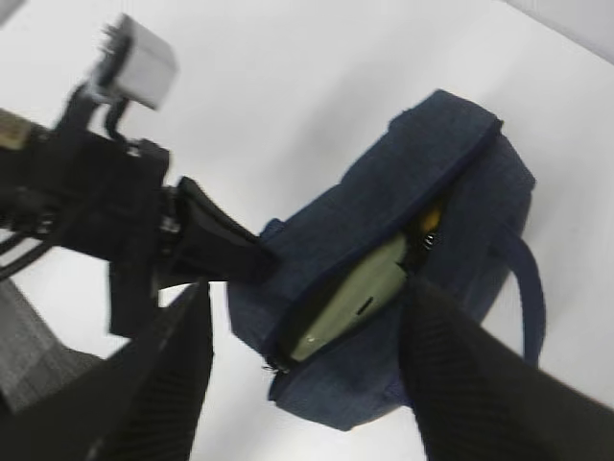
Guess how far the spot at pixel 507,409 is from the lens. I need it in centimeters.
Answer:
6.7 cm, roughly.
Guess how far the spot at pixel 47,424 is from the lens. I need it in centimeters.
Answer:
6.4 cm, roughly.
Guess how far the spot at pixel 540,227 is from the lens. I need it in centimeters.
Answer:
44.8 cm, roughly.
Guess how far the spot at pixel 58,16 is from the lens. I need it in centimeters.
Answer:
65.0 cm, roughly.
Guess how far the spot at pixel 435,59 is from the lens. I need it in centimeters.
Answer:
51.8 cm, roughly.
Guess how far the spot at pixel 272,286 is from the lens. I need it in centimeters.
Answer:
30.2 cm, roughly.
